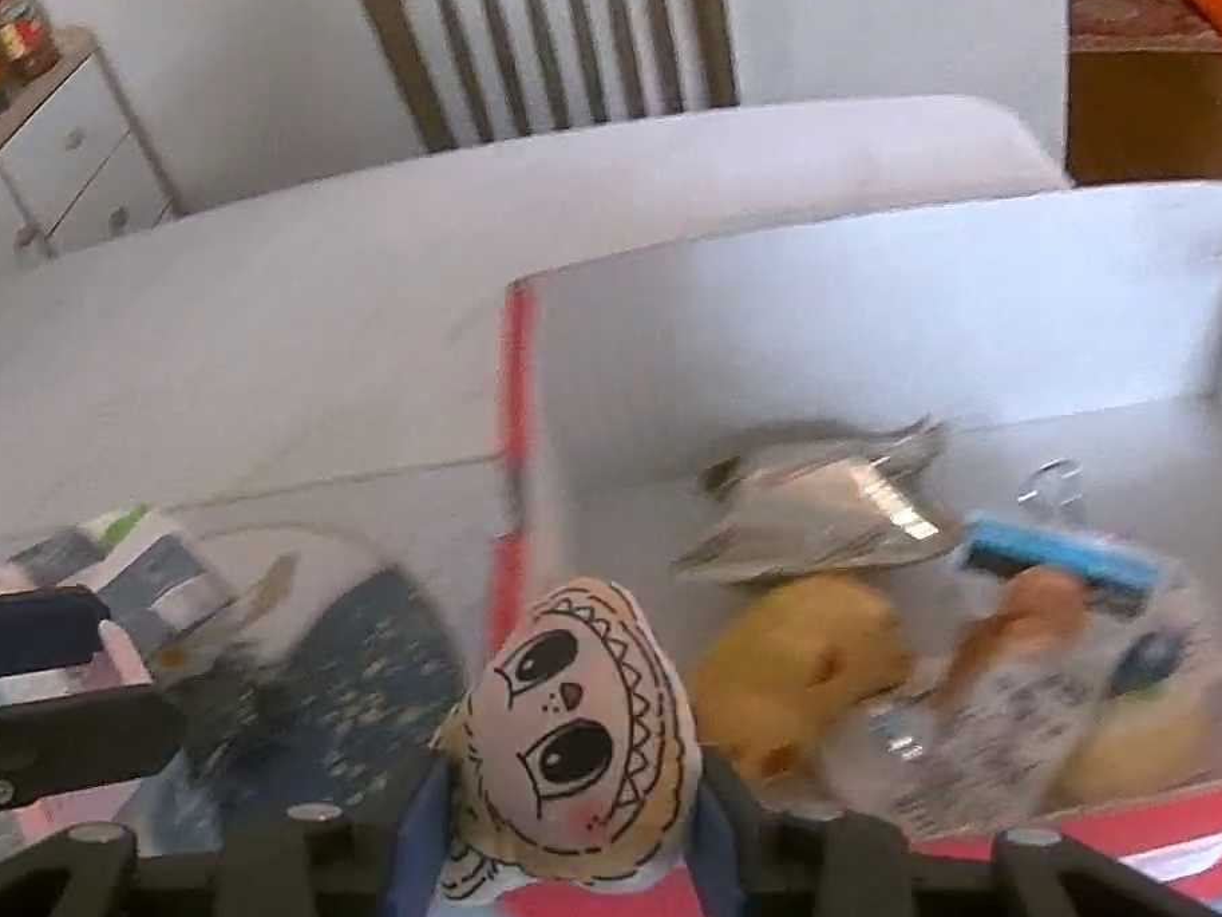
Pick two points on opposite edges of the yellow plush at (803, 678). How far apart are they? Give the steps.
Actual size ≈ 4.8 cm
Endpoints: (733, 614), (849, 720)
Size in pixels = √((849 − 733)² + (720 − 614)²) = 157 px
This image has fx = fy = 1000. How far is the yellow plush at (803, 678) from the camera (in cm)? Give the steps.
Depth = focal length × actual size / size in pixels = 1000 × 4.8 / 157 = 30.6 cm
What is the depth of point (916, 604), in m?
0.297
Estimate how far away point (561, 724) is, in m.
0.137
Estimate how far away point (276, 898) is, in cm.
8.0
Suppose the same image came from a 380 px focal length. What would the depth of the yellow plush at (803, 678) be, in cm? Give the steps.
Depth = focal length × actual size / size in pixels = 380 × 4.8 / 157 = 11.6 cm
